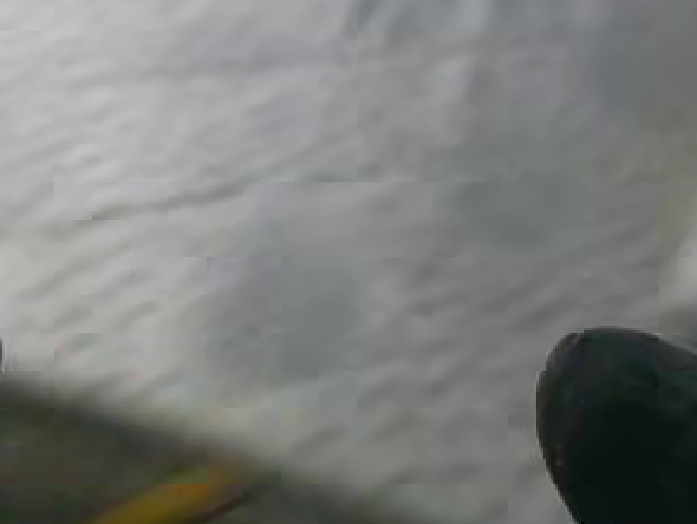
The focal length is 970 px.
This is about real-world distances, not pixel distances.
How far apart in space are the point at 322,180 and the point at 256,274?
0.267 feet

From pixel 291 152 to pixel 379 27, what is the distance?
17.4cm

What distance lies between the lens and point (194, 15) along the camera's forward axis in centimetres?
55.6

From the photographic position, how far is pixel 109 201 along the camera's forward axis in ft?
1.290

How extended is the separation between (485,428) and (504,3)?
16.03 inches

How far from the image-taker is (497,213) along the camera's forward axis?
1.479ft

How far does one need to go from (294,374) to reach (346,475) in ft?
0.148

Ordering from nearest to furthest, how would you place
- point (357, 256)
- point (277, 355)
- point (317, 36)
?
point (277, 355) → point (357, 256) → point (317, 36)

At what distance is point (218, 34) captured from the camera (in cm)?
54.2

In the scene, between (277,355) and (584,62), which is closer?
(277,355)

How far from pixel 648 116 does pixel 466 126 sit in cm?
12.2

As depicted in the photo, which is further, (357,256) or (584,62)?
(584,62)

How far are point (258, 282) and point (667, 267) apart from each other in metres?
0.188

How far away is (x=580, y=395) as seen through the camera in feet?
0.332

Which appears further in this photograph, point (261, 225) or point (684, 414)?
point (261, 225)

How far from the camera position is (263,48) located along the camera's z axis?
21.22 inches

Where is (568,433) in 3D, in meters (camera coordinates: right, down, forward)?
(0.023, 0.018, 0.103)

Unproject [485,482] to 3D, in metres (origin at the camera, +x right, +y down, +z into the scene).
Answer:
(0.044, 0.072, 0.317)

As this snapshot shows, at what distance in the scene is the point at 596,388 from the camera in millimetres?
98

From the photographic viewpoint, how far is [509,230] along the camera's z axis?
0.442 metres

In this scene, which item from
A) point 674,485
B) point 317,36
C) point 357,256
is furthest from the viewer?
point 317,36

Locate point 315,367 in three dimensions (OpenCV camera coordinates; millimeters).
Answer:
(-12, 38, 342)

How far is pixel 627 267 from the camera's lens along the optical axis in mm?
438
